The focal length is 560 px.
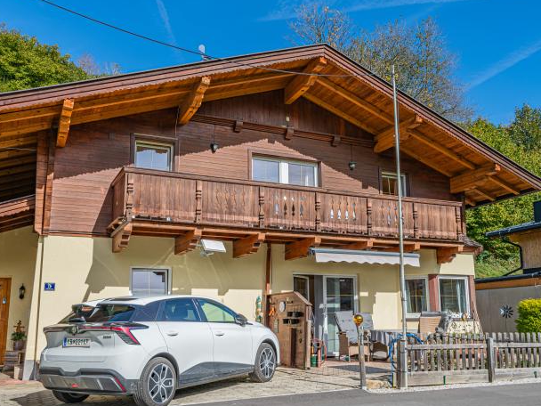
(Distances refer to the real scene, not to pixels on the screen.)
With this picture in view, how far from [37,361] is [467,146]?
1207 cm

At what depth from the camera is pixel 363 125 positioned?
16.3 meters

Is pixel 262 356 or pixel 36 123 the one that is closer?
pixel 262 356

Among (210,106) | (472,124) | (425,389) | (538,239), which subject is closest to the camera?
(425,389)

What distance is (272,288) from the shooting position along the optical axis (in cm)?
1415

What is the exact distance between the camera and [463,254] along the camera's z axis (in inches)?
656

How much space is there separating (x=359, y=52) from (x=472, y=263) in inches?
749

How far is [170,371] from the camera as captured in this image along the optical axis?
7.90 metres

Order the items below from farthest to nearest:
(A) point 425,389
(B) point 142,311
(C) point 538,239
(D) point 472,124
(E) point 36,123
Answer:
1. (D) point 472,124
2. (C) point 538,239
3. (E) point 36,123
4. (A) point 425,389
5. (B) point 142,311

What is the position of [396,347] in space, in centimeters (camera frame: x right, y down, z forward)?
(221, 254, 976)

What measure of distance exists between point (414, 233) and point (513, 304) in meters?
10.2

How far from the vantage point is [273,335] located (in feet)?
33.6

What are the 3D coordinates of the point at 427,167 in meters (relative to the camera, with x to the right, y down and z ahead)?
(4.82, -1.08, 17.14)

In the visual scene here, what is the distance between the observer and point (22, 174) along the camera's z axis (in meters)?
15.0

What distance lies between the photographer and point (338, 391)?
9.23 metres

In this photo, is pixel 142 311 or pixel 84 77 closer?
pixel 142 311

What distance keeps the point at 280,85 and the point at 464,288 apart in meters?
8.10

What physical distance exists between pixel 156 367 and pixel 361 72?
392 inches

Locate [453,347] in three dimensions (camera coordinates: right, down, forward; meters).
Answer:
(3.41, 2.70, 10.35)

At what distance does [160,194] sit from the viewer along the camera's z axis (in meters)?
12.1

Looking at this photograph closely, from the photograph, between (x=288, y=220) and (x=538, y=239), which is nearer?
(x=288, y=220)

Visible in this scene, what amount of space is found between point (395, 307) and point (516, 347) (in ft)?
15.5

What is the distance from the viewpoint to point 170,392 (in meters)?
7.82
